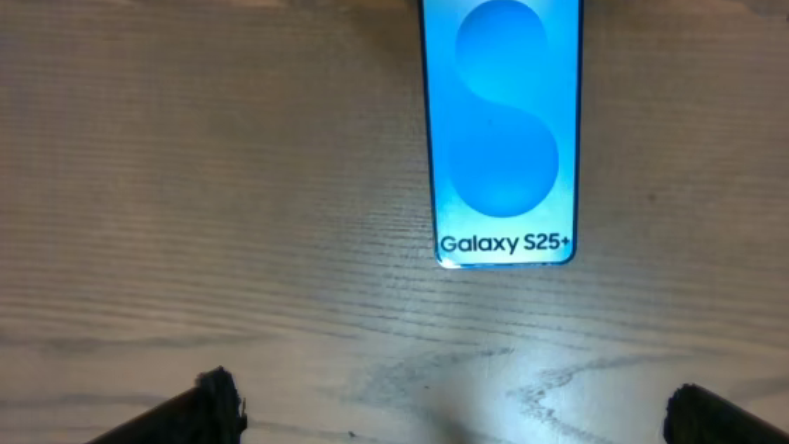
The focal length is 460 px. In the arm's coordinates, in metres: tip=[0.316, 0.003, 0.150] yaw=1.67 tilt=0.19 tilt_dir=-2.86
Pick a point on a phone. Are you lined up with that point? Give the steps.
Phone: at (500, 42)
Going straight down, the gripper lands at: (461, 233)
Error right in the image ≈ 0.016 m
Error up in the image ≈ 0.094 m
Image right, in the arm's axes = (cos(yaw), sin(yaw)) = (cos(1.67), sin(1.67)) = (-0.099, 0.995)
Image up, in the arm's axes = (-sin(yaw), cos(yaw)) = (-0.995, -0.099)
Move = error right × image right + error up × image up = 0.016 × (-0.099, 0.995) + 0.094 × (-0.995, -0.099) = (-0.095, 0.007) m
Target = tip + move = (0.316, 0.003) + (-0.095, 0.007) = (0.221, 0.010) m
Distance to move = √((-0.095)² + 0.007²) = 0.095 m
Lined up (within 0.02 m)? 0.095 ≥ 0.02, so no
